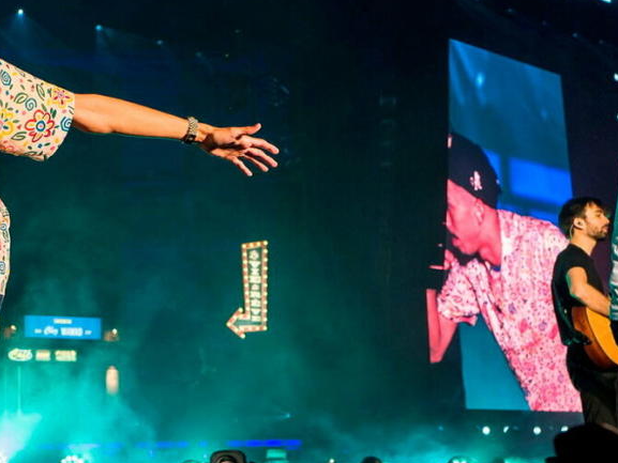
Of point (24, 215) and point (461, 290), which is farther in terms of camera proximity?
point (24, 215)

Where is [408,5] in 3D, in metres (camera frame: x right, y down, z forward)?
(1.88, -4.35, 17.62)

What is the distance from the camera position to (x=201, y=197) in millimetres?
26204

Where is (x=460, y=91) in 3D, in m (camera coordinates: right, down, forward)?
(2.88, -2.71, 17.81)

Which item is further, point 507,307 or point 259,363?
point 259,363

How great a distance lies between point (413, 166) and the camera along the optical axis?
59.2 feet

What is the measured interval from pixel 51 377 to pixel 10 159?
6495 millimetres

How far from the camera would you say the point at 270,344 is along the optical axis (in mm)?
22578

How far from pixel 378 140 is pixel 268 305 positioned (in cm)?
581

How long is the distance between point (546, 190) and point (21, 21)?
1247cm

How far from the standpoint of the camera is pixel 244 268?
22261mm

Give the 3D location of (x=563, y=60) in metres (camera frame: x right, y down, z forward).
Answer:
(5.52, -3.75, 20.51)

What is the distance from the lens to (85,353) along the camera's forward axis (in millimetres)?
26083

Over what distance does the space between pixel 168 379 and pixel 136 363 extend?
118 cm

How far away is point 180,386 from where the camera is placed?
85.8 feet

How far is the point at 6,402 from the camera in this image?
2401cm

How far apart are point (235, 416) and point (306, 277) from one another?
5.43 m

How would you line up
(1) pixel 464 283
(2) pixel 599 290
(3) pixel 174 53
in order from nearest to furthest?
(2) pixel 599 290, (1) pixel 464 283, (3) pixel 174 53

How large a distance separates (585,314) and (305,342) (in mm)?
15319

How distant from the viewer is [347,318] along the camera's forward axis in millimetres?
19727

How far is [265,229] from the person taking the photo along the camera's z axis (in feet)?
75.4

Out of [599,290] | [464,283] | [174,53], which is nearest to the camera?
[599,290]
